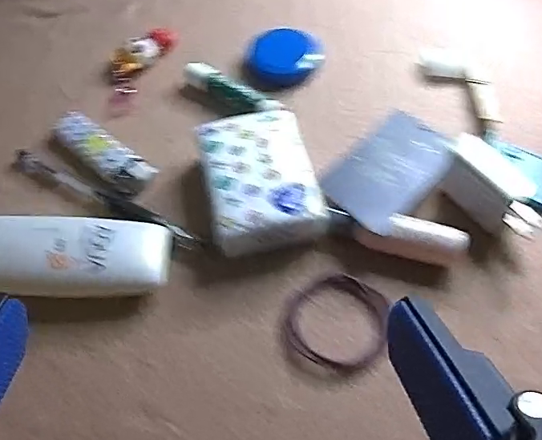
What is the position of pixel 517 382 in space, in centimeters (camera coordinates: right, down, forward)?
(12.6, 8.4, 22.0)

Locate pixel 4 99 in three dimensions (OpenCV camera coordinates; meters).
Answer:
(-0.199, -0.087, 0.325)

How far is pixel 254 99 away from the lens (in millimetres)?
299

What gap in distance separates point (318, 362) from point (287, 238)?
65 millimetres

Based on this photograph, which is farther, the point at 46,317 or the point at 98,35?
the point at 98,35

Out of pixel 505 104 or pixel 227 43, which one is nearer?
pixel 505 104

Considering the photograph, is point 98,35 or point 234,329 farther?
point 98,35

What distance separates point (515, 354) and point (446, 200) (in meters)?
0.10

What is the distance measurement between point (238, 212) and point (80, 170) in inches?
4.57

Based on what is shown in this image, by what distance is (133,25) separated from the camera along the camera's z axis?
362 mm

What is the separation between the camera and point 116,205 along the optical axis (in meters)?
0.27

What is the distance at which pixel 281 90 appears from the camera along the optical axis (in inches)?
12.59

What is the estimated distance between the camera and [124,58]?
12.76 inches

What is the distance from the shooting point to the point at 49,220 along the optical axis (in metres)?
0.24

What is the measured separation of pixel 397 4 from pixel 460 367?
1.159 feet

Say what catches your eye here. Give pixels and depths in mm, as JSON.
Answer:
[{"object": "white bottle", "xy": [50, 254], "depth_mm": 231}]

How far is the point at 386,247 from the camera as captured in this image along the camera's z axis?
251 mm

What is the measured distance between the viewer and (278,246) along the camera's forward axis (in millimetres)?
262
